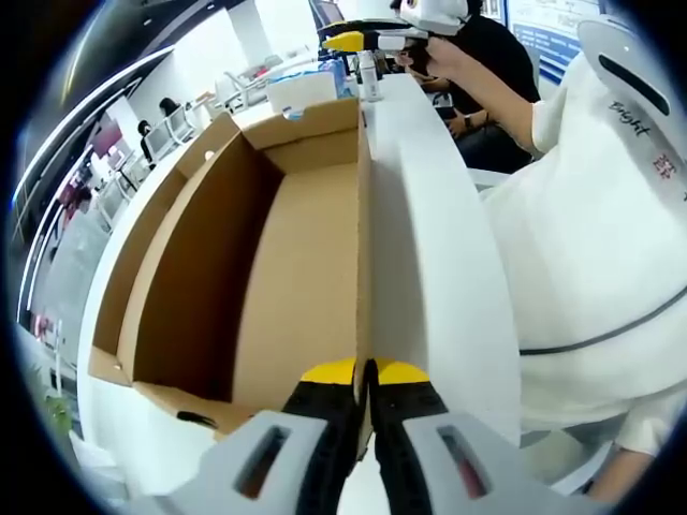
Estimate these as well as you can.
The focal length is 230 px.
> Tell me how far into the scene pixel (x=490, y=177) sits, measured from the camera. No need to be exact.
Around 0.34 m
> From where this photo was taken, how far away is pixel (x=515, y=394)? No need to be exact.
Around 0.12 m
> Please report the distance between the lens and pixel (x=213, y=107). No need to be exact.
Around 2.57 m
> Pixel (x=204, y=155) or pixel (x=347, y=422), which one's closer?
Pixel (x=347, y=422)
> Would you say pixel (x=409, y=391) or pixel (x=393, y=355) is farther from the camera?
Pixel (x=393, y=355)
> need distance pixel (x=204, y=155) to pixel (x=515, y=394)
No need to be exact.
Around 0.44 m
